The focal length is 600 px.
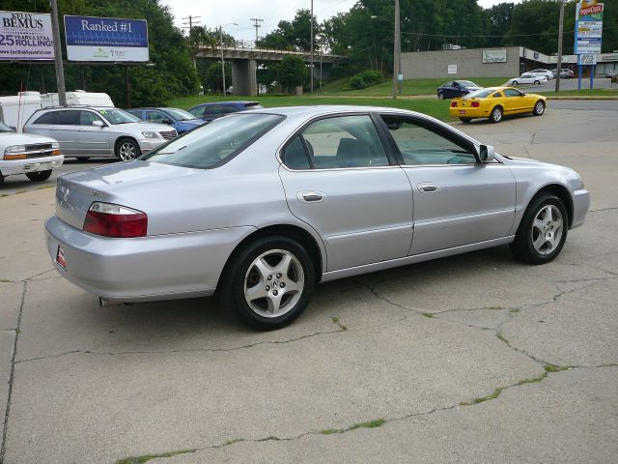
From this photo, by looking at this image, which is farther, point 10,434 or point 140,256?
point 140,256

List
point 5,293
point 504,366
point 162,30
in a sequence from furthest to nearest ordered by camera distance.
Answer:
point 162,30
point 5,293
point 504,366

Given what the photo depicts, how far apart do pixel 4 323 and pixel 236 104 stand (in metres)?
19.3

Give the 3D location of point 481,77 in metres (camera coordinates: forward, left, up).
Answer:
(79.00, -22.67, 20.26)

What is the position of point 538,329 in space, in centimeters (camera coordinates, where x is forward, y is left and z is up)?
(428, -163, -69)

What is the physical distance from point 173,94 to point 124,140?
44.6 meters

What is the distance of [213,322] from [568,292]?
2.95m

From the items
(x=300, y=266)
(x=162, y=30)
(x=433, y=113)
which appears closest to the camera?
(x=300, y=266)

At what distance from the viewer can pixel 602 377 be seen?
3.55m

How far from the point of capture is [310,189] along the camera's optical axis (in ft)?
14.4

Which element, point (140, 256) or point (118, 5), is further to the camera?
point (118, 5)

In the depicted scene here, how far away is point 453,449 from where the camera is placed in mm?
2855

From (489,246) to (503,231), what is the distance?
20 centimetres

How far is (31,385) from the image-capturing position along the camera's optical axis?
3607mm

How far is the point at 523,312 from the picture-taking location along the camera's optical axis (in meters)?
4.61

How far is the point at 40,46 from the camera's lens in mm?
30859

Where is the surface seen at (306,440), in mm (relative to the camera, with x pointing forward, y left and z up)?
(2965, 12, -1027)

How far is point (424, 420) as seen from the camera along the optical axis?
3.13 metres

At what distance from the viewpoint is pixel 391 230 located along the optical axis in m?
4.76

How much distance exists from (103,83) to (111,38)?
1594 centimetres

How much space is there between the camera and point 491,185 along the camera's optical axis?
5379 mm

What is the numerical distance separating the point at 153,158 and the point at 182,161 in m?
0.53

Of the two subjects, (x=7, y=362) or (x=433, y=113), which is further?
(x=433, y=113)
